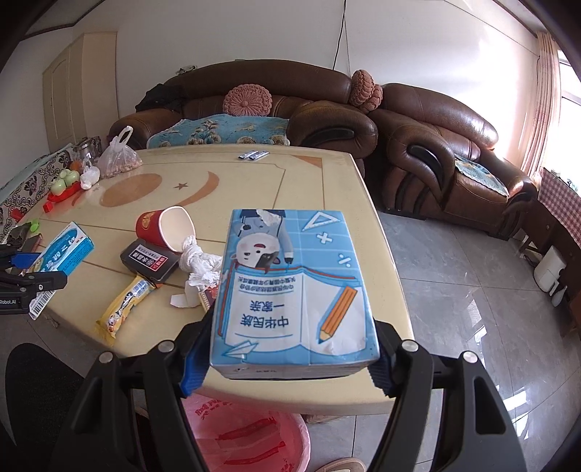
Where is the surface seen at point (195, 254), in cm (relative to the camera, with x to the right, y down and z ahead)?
(-12.2, 1.2, 27.8)

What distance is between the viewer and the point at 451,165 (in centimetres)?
100.7

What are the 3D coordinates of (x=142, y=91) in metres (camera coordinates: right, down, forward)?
(-1.610, -1.702, 1.627)

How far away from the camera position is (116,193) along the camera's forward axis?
18.80 inches

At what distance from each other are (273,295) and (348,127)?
45.92 inches

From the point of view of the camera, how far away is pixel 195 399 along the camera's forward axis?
1.070 feet

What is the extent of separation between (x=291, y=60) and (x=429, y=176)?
1.372 metres

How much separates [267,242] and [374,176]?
1433 millimetres

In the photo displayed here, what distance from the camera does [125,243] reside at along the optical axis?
0.330 m

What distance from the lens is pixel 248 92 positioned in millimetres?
1328

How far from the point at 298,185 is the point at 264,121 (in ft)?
3.371

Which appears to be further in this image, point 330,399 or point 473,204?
point 473,204

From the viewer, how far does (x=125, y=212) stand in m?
0.406

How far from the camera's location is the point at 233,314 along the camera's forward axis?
79 mm

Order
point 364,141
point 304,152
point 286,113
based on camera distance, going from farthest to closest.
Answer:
point 286,113 → point 364,141 → point 304,152

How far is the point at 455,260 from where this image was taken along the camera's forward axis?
3.382 feet

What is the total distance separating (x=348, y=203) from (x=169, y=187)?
429 mm

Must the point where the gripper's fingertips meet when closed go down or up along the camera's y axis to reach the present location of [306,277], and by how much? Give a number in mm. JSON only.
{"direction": "up", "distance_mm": 23}

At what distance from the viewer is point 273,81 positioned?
136.0 cm

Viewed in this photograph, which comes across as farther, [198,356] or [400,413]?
[198,356]

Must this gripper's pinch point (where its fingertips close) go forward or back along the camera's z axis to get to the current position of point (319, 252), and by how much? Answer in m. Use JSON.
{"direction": "back", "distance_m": 0.029}

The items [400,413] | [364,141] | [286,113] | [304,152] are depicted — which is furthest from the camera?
[286,113]

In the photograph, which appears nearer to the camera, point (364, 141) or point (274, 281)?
point (274, 281)

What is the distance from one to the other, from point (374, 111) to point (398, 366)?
71.31 inches

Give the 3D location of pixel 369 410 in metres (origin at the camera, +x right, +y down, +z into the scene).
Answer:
(0.085, 0.172, 0.175)

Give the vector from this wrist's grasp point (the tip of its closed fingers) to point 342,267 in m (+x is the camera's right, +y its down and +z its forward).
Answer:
(0.023, -0.027, -0.033)

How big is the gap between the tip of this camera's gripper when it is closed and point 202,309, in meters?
0.167
